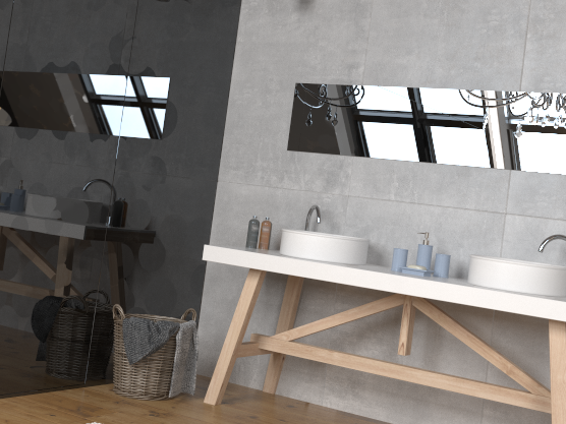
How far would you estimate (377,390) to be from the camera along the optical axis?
180 inches

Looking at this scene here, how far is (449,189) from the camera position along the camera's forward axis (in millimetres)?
4439

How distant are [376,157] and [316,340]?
1.02m

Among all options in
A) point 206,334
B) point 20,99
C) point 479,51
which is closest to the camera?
point 20,99

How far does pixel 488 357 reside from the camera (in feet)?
13.1

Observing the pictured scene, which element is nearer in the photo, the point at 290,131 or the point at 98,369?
the point at 98,369

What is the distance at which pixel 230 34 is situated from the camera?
5.16m

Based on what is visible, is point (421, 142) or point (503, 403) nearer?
point (503, 403)

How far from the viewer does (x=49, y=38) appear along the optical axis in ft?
13.4

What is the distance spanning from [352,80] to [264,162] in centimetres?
69

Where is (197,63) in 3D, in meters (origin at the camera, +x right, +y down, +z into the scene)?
(-0.47, -0.82, 4.95)

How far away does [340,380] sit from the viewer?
470 centimetres

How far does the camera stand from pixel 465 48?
4436 millimetres

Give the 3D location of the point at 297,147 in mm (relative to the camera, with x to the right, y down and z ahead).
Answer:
(82, -351, 4928)

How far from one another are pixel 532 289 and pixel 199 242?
81.3 inches

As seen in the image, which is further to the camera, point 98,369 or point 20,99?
point 98,369

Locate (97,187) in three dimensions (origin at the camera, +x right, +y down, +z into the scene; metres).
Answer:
(-0.90, -0.12, 4.43)

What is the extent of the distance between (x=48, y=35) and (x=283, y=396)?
2.22 metres

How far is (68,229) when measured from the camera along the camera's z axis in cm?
431

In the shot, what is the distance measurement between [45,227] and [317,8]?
6.21 feet

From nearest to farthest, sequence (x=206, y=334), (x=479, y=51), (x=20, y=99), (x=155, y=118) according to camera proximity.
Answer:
(x=20, y=99)
(x=479, y=51)
(x=155, y=118)
(x=206, y=334)

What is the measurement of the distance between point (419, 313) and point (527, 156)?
0.94m

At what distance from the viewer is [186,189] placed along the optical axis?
500 centimetres
